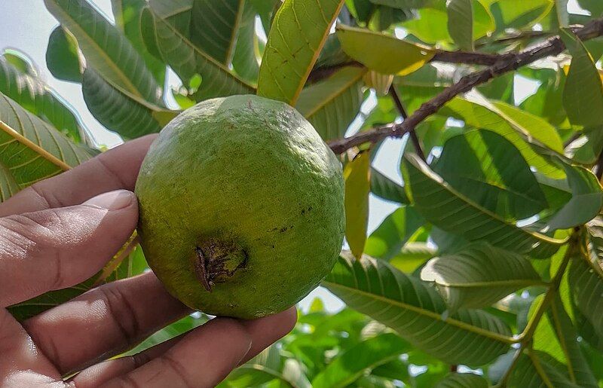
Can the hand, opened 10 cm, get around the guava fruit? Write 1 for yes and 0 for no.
1
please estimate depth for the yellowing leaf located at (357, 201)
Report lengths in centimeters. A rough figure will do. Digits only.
42
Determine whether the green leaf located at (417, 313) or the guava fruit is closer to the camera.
guava fruit
